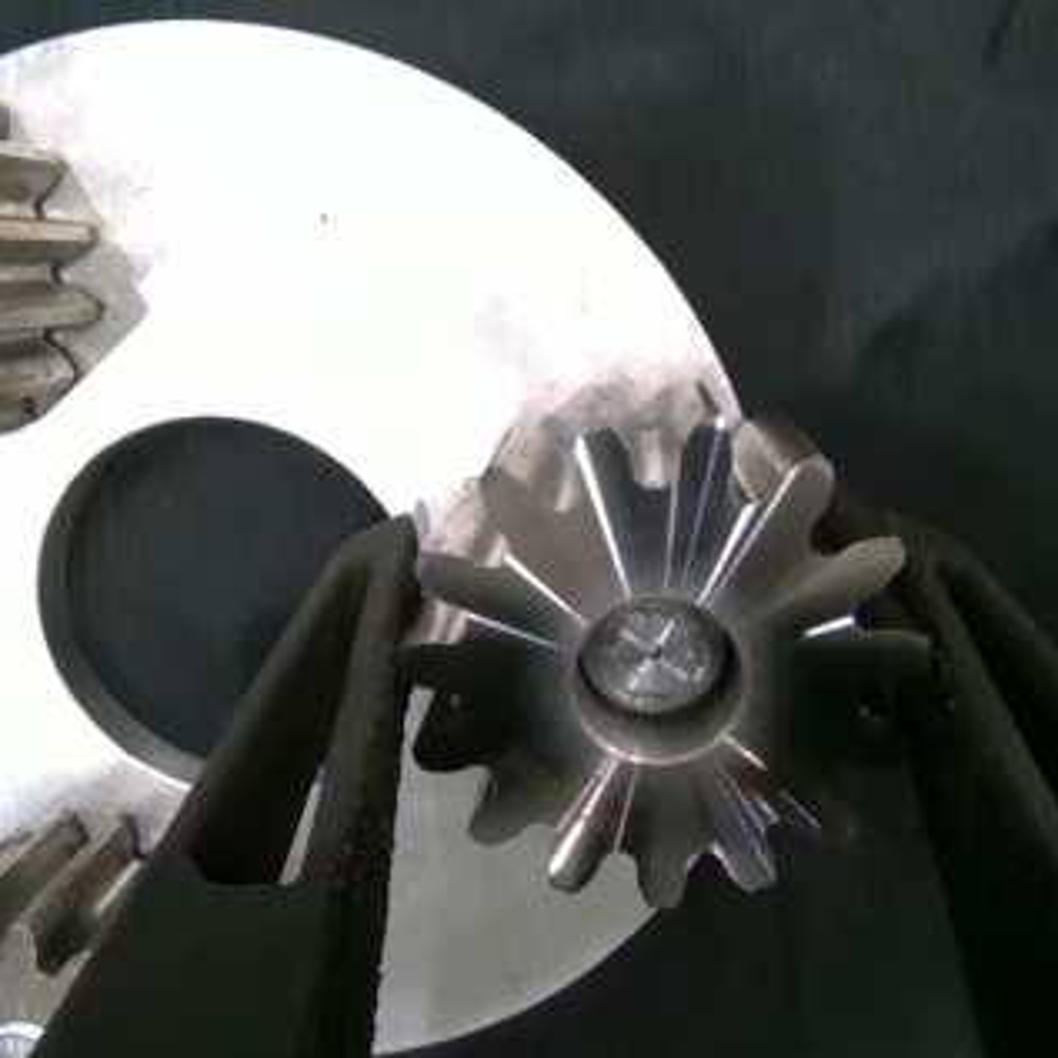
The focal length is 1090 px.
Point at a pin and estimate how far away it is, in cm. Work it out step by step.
Position in the image: (652, 662)
Edge pixels: (582, 659), (725, 659)
Apparent size = 725 - 582 = 143 px
True size ≈ 1.3 cm
Distance = focal length × true size / apparent size = 1090 × 1.3 / 143 = 9.9 cm
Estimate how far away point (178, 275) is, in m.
0.125
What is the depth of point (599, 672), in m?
0.100
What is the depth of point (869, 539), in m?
0.100
